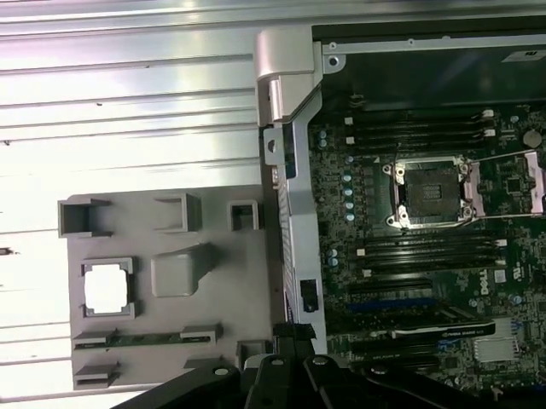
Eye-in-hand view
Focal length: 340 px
Measured across, the cpu socket at x=429, y=198 comes to 7.9 cm.
